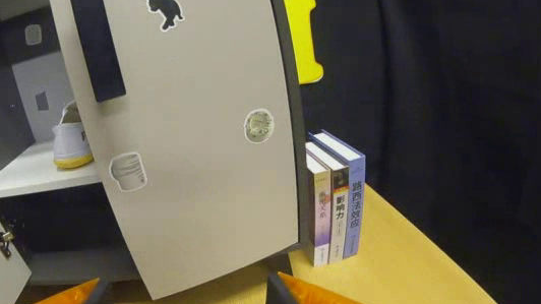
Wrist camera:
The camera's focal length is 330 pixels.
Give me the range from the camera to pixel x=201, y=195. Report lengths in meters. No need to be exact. 0.40 meters
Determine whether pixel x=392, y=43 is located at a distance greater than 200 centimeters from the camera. no
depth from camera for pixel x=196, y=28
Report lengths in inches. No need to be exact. 13 inches
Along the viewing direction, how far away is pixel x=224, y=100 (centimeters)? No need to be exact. 38 centimeters
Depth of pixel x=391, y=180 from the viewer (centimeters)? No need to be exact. 114 centimeters
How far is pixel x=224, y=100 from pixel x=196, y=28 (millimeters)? 100 millimeters
